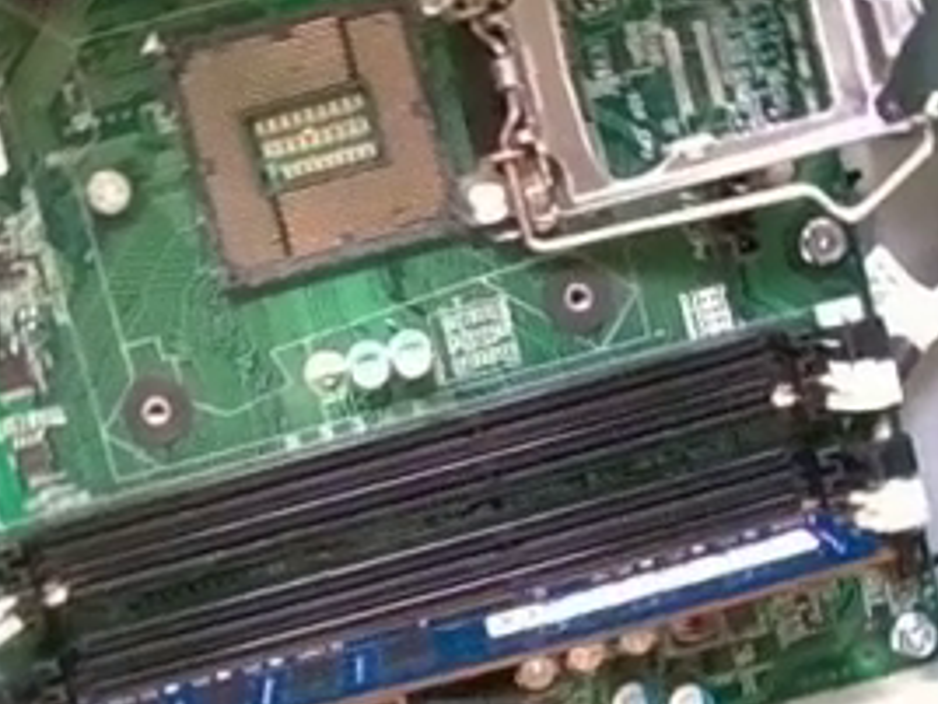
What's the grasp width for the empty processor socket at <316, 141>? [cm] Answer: Measured across, the empty processor socket at <316, 141> comes to 4.0cm.
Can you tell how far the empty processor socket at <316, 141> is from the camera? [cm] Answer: In this image, the depth of the empty processor socket at <316, 141> is roughly 23.5cm.
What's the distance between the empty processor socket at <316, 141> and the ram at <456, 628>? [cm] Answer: The straight-line distance between the empty processor socket at <316, 141> and the ram at <456, 628> is 8.5cm.
